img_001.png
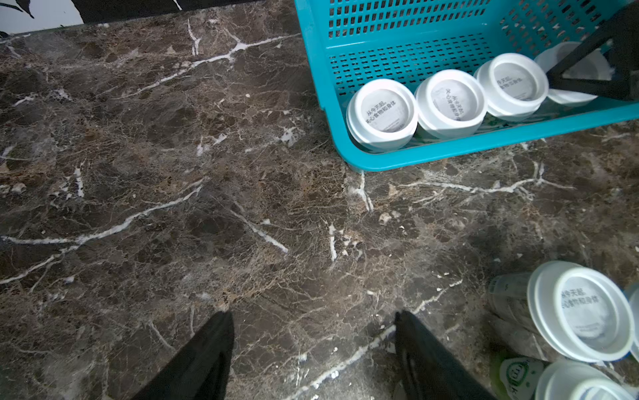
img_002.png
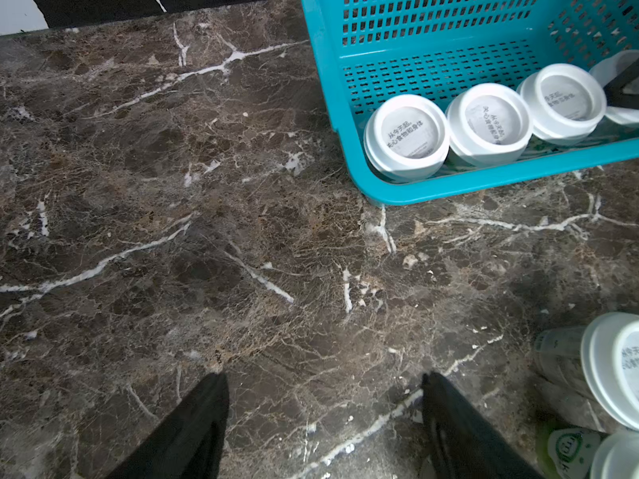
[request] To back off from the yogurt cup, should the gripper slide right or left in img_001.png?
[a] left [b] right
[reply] [a]
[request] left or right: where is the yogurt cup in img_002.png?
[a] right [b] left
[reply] [a]
